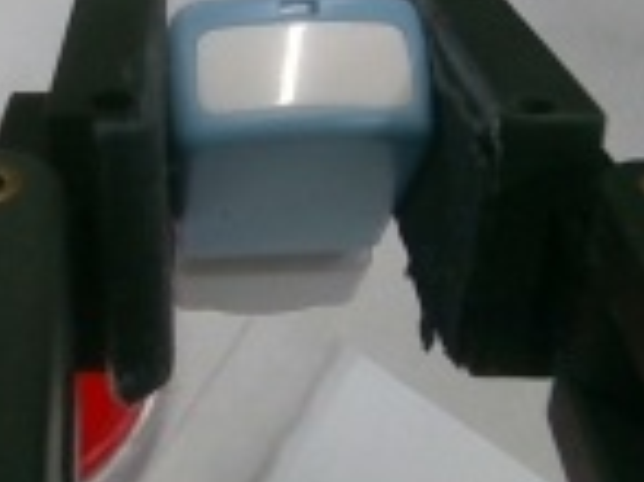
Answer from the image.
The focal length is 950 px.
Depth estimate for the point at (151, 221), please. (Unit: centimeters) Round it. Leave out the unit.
8
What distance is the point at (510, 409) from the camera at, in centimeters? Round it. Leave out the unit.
24
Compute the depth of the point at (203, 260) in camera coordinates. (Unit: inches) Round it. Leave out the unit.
4
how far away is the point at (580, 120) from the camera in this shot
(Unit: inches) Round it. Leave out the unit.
3
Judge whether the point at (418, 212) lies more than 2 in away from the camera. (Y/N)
Y
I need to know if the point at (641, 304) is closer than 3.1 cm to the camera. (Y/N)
N
